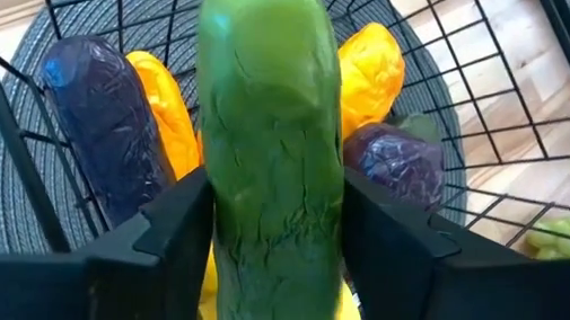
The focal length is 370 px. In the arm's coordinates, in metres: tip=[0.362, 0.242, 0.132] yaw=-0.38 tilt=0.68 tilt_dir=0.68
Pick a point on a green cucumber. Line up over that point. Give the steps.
Green cucumber: pixel (271, 129)
Spot straight below the gripper: (280, 184)
Gap right in the image ~ -0.015 m
Gap up in the image ~ 0.010 m
Image right, in the arm's axes = (cos(yaw), sin(yaw)) = (cos(-0.38), sin(-0.38)) = (0.929, -0.371)
Image up, in the arm's axes = (-sin(yaw), cos(yaw)) = (0.371, 0.929)
Move = gap right * image right + gap up * image up = -0.015 * (0.929, -0.371) + 0.010 * (0.371, 0.929) = (-0.010, 0.015) m
Goal = tip + move = (0.362, 0.242) + (-0.010, 0.015) = (0.352, 0.257) m
Distance to move = sqrt((-0.010)**2 + 0.015**2) = 0.018 m
Lined up before the move (within 0.02 m)? 0.018 < 0.02, so yes
